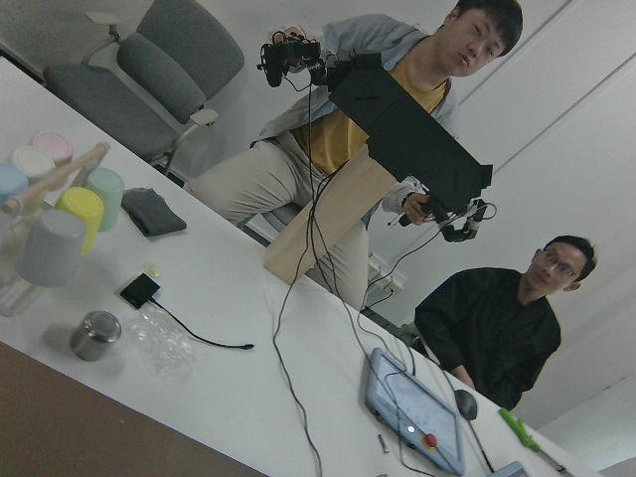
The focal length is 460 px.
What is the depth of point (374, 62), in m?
0.93
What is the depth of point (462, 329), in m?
1.87
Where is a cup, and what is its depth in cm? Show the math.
Location: (104, 181)
Endpoints: (99, 168), (116, 219)
Size in the image = √((116 − 99)² + (219 − 168)²) = 54 px
True size ≈ 8.7 cm
Depth = focal length × true size / size in the image = 460 × 8.7 / 54 = 74.1 cm
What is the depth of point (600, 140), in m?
2.35
